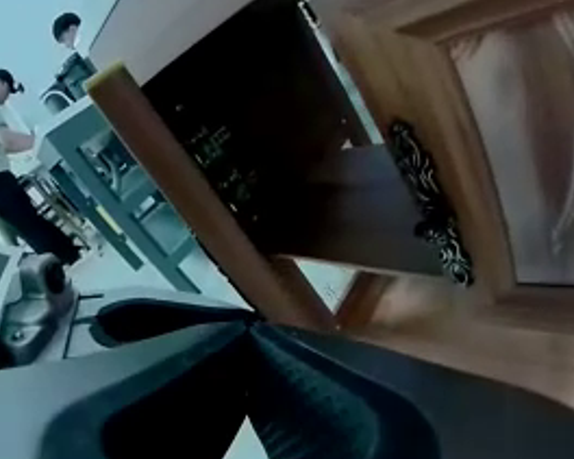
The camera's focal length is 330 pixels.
From the camera's point of view, is the point at (481, 61) or the point at (14, 207) farther away?
Answer:
The point at (14, 207)
Please tell me the depth of the point at (475, 222) as seen from the camera. (Unit: millimeters)
Answer:
186 millimeters
Taking depth into account, what's the distance between the point at (133, 38) and the point at (512, 240), in millimeters?
Answer:
327 millimeters
Which is closest to the camera between the point at (512, 240) and the point at (351, 292)?
Answer:
The point at (512, 240)
So which is further, the point at (18, 116) or the point at (133, 38)?
Answer:
The point at (18, 116)
Now find how far the point at (14, 207) is from the point at (18, 116). (Unit: millimeters)
Answer:
974 millimeters
